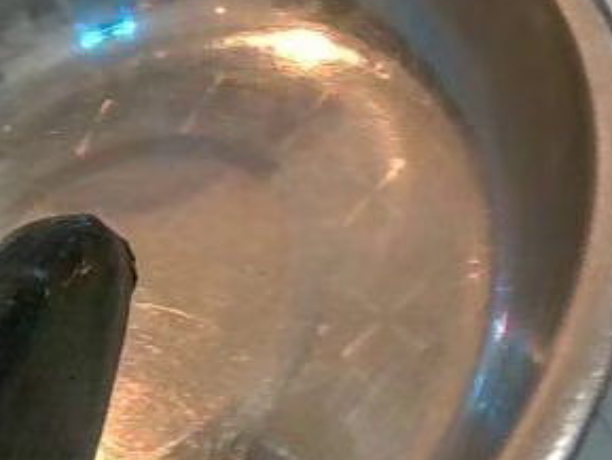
From where the picture was taken, the point at <606, 81> is about 9.4 cm away.
From the viewpoint of this photo, the point at <176, 367> is 12.8 cm away.
Of the point at <585, 60> and the point at <85, 166>, the one in front from the camera's view is the point at <585, 60>.
The point at <602, 255> sits 8.1 cm from the camera.
By my estimate, the point at <153, 18> is 17.4 cm from the camera.
